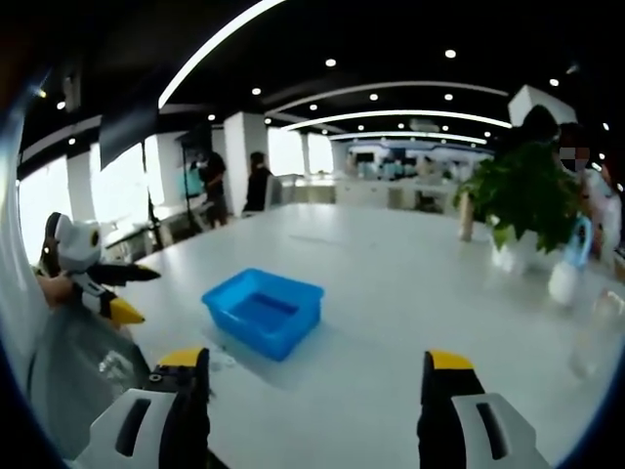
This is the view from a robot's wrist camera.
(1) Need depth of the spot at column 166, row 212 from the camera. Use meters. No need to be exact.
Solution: About 2.0 m.
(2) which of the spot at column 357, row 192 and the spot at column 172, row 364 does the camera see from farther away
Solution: The spot at column 357, row 192.
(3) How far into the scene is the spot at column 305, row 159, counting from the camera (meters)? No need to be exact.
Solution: About 4.8 m.
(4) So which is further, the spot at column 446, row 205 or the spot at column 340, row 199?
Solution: The spot at column 340, row 199.
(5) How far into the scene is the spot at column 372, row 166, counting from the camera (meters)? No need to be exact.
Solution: About 4.6 m.
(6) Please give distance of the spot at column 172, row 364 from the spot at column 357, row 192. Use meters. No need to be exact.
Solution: About 2.9 m.
